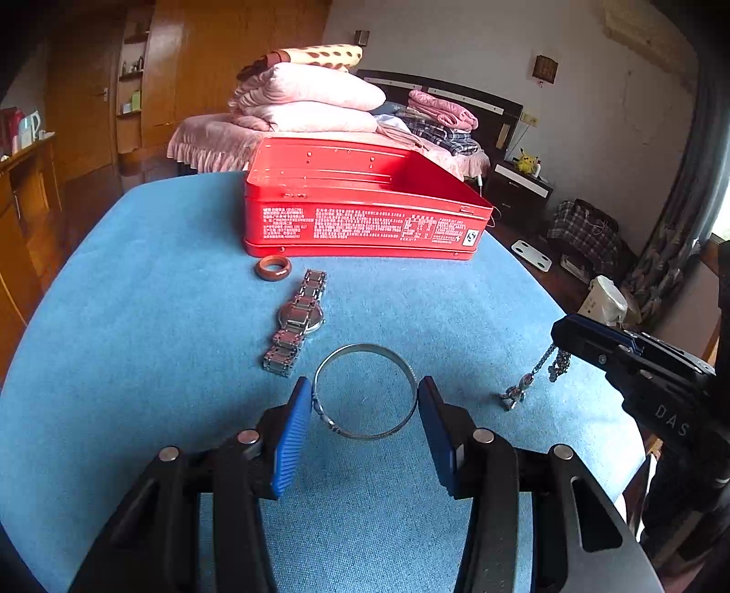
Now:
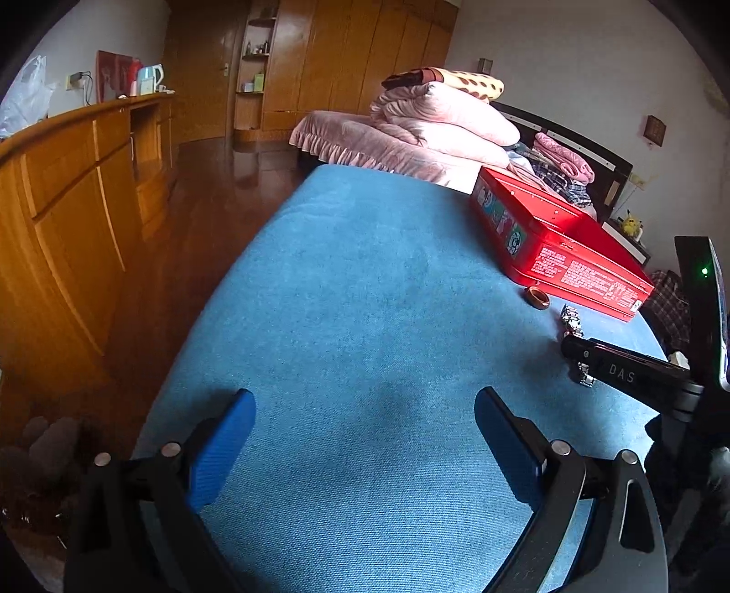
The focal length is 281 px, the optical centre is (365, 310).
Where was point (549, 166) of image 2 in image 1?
[426, 121]
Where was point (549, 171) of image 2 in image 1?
[426, 126]
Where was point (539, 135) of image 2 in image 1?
[412, 92]
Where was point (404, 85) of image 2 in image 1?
[253, 74]
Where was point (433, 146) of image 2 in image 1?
[284, 128]
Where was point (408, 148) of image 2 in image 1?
[259, 136]
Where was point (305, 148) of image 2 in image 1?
[179, 159]
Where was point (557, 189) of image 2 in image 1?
[437, 142]
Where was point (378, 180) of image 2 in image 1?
[165, 191]
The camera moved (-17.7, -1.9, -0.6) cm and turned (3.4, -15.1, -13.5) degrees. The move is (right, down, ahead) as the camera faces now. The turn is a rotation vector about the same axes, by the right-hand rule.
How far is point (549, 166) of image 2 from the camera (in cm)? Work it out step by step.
Match in image 1: (426, 121)
Lens distortion: too large to triangulate
Depth by eye: about 138.7 cm
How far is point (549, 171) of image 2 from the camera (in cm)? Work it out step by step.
Match in image 1: (426, 126)
Lens distortion: too large to triangulate
Depth by eye: about 139.7 cm
